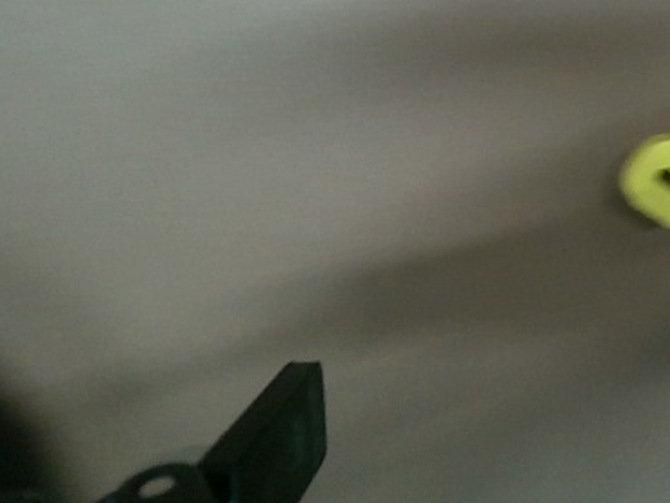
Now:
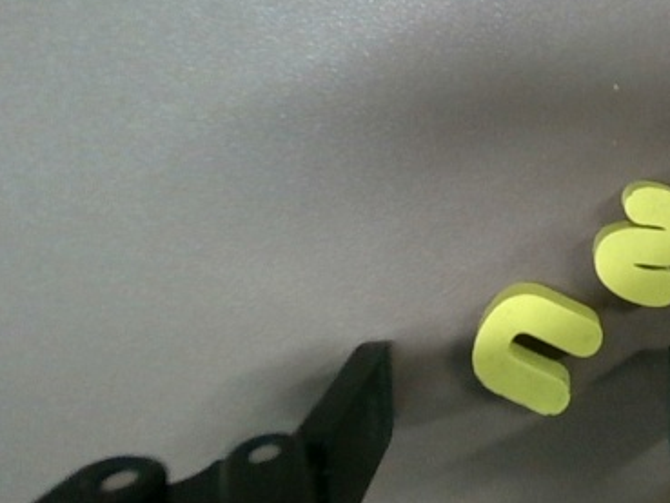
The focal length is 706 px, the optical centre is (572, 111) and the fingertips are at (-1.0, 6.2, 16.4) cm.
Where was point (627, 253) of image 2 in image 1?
out of view
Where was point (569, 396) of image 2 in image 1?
out of view
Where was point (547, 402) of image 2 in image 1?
out of view
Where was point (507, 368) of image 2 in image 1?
[648, 192]
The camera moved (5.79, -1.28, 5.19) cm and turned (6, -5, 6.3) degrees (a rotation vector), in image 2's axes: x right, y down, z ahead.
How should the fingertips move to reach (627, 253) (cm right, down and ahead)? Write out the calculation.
Match in image 1: out of view, so can't triangulate
Depth ~ 14.6 cm
Right of the camera = (x - centre x) * depth / focal length = (627 - 572) * 14.6 / 706 = 1.1 cm
Down from the camera = (y - centre y) * depth / focal length = (253 - 111) * 14.6 / 706 = 2.9 cm
Offset = (right, down, depth) - fingertips = (1.1, 2.9, 14.6) - (-1.0, 6.2, 16.4) = (2.1, -3.3, -1.8) cm
Would the fingertips close on that exact spot? no
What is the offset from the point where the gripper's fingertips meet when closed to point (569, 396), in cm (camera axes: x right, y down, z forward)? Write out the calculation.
Match in image 1: out of view, so can't triangulate
Depth ~ 14.9 cm
Right of the camera = (x - centre x) * depth / focal length = (569 - 572) * 14.9 / 706 = -0.1 cm
Down from the camera = (y - centre y) * depth / focal length = (396 - 111) * 14.9 / 706 = 6.0 cm
Offset = (right, down, depth) - fingertips = (-0.1, 6.0, 14.9) - (-1.0, 6.2, 16.4) = (0.9, -0.2, -1.5) cm
Would the fingertips close on that exact spot? yes
